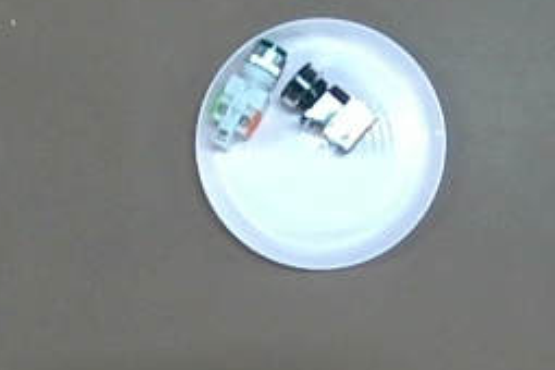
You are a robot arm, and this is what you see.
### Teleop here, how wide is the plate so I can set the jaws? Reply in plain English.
About 18.4 cm.

